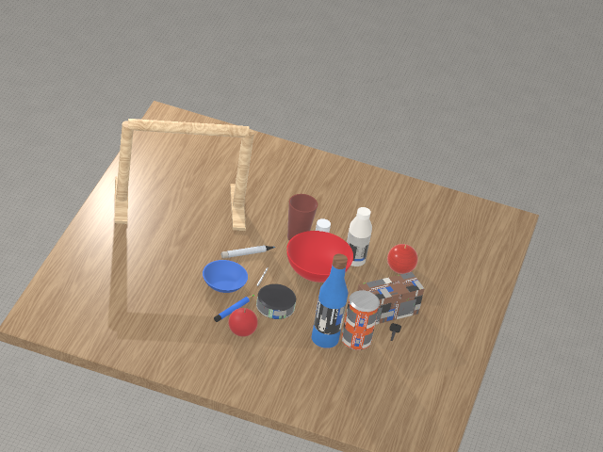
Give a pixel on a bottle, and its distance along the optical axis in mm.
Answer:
(360, 235), 4082 mm

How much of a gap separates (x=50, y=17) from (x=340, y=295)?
276.2 cm

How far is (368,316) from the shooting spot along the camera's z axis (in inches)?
152.05

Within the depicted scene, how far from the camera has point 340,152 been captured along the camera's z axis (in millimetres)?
5903

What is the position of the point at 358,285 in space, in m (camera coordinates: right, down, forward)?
(0.125, 0.131, 3.978)

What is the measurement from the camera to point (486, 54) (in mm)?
6458

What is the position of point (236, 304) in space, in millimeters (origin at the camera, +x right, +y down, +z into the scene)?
(-141, 172, 3969)

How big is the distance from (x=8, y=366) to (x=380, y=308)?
1.405 metres

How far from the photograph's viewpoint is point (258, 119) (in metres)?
5.982

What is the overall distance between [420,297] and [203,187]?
0.619m

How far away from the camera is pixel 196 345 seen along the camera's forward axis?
3874 millimetres

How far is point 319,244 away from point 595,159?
7.045 feet

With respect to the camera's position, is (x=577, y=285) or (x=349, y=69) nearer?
(x=577, y=285)

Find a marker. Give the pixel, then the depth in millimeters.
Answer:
(246, 251), 4111 millimeters

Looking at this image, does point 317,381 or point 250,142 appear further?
point 250,142

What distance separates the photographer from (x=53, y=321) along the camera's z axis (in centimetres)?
387.2

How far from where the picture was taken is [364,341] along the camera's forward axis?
3.908 meters

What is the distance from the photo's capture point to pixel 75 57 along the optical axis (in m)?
6.112

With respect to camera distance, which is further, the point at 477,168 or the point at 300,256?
the point at 477,168
